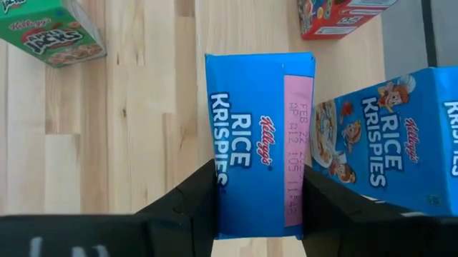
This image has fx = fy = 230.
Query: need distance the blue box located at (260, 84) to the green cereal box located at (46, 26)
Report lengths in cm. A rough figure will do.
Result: 26 cm
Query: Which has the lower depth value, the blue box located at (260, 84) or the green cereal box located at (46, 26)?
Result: the blue box
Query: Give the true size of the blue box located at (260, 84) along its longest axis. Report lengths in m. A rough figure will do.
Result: 0.06 m
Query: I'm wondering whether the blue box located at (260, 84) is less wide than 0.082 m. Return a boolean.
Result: true
